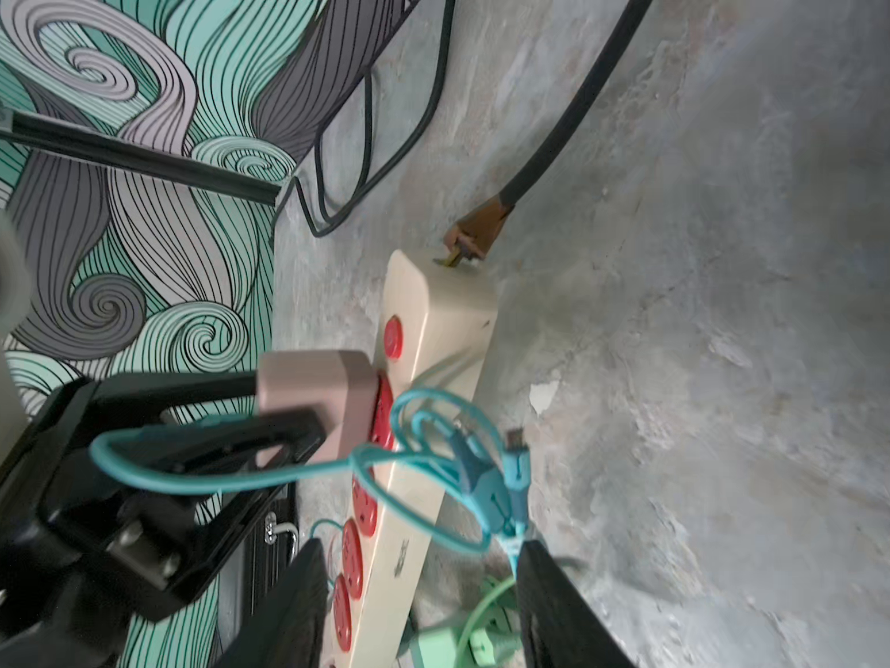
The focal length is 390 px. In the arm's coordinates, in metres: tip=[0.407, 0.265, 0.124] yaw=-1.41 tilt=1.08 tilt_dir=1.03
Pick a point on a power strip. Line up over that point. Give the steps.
Power strip: pixel (438, 317)
Going straight down, the gripper lands at: (650, 497)
Gap right in the image ≈ -0.025 m
Gap up in the image ≈ 0.065 m
Image right, in the arm's axes = (cos(yaw), sin(yaw)) = (cos(-1.41), sin(-1.41)) = (0.160, -0.987)
Image up, in the arm's axes = (-sin(yaw), cos(yaw)) = (0.987, 0.160)
Move = gap right × image right + gap up × image up = -0.025 × (0.160, -0.987) + 0.065 × (0.987, 0.160) = (0.060, 0.035) m
New position = tip + move = (0.407, 0.265) + (0.060, 0.035) = (0.467, 0.300) m
Length of the move = √(0.060² + 0.035²) = 0.069 m
Lined up before the move (within 0.02 m)? 0.069 ≥ 0.02, so no
